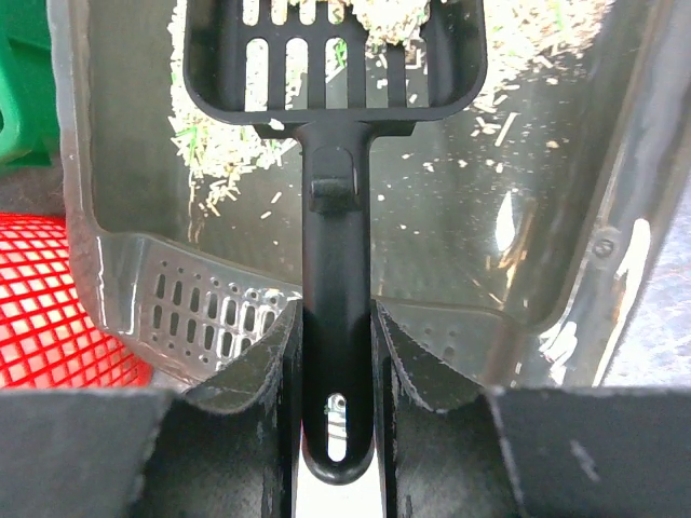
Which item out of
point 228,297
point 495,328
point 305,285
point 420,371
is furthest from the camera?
point 228,297

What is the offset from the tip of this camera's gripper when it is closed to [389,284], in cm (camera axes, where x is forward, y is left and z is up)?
(9.5, -2.9, 0.4)

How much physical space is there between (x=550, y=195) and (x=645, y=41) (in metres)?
0.097

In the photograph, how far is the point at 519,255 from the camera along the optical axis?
0.725 ft

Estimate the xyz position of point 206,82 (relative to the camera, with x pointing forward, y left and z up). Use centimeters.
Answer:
(13.9, 4.5, 5.9)

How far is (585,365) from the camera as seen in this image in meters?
0.149

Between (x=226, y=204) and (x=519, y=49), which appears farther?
(x=226, y=204)

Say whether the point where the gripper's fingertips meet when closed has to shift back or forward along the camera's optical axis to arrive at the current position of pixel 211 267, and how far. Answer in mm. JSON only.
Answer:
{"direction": "forward", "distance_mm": 52}

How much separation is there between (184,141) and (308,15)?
14.4 centimetres

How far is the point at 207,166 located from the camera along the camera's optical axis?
0.264 meters

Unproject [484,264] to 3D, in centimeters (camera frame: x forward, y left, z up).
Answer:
(22.7, -7.6, -0.3)

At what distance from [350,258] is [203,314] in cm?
10.4

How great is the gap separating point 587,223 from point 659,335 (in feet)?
0.394

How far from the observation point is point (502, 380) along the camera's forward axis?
16.0 centimetres

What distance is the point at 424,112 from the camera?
0.131 metres

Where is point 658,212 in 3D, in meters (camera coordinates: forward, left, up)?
(0.134, -0.101, 0.015)

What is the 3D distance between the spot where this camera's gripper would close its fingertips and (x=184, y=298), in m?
0.094

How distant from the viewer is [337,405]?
0.128 metres

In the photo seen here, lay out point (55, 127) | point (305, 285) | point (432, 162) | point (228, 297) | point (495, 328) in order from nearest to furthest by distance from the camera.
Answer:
point (305, 285), point (495, 328), point (228, 297), point (432, 162), point (55, 127)

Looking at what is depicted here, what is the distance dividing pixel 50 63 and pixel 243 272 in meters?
0.201

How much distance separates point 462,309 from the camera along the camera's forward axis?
0.172 metres

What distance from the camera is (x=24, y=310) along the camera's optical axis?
217 mm

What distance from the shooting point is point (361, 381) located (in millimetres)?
129

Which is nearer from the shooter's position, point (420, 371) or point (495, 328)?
point (420, 371)

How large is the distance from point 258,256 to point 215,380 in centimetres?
18.5

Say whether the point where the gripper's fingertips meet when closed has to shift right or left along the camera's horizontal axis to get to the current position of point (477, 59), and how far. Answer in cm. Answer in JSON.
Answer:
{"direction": "right", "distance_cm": 4.3}

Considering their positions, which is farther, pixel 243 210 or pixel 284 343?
pixel 243 210
